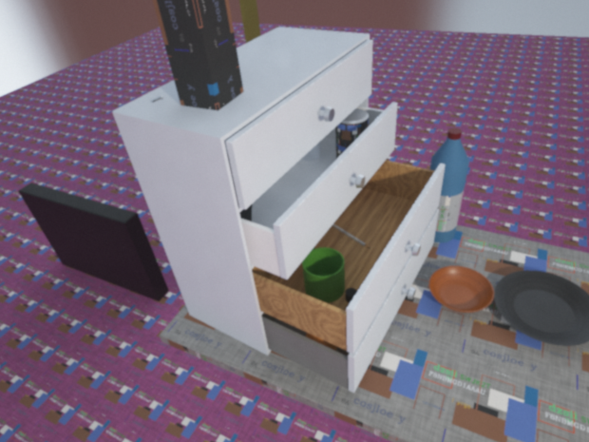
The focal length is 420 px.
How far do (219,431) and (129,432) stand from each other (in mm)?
331

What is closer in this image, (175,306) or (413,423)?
(413,423)

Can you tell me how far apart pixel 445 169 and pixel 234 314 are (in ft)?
1.937

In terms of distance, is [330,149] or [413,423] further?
[330,149]

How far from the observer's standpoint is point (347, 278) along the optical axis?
0.883 m

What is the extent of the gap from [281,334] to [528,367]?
49.8 cm

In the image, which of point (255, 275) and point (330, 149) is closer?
point (255, 275)

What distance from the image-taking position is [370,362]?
872mm

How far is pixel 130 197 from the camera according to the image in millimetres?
2712

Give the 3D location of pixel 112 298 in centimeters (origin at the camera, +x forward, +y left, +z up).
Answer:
(203.5, 87.6, -37.5)

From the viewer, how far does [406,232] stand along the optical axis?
2.724ft

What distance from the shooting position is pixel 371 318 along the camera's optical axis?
790 mm

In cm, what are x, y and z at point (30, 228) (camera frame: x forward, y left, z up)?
(254.0, 158.5, -4.6)

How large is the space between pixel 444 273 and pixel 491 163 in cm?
190.3

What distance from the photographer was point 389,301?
864 millimetres

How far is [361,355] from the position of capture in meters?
0.792

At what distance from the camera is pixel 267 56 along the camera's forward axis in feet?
2.780
